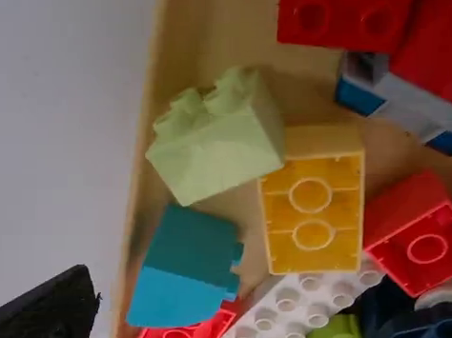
Input: How far left or right, up or down, and forward or back must the fingertips move to reach the pale green block near (220, 139), in cm?
Output: 1.4cm to the left; 3.2cm up; 1.8cm forward
Input: For alignment with the yellow block near (312, 226), what lateral step should the arm take, in cm?
Output: 1.2cm to the right
Input: For this frame, decide whether the end effector is aligned with the small red block near (426, 229) to within 2cm.
Output: No
Input: How far must I push the gripper forward so the fingertips line up with the yellow block near (312, 226), in cm?
Output: 2.9cm
Input: What's the approach-axis offset to the small red block near (426, 229) from the fingertips, in cm?
Output: 2.7cm
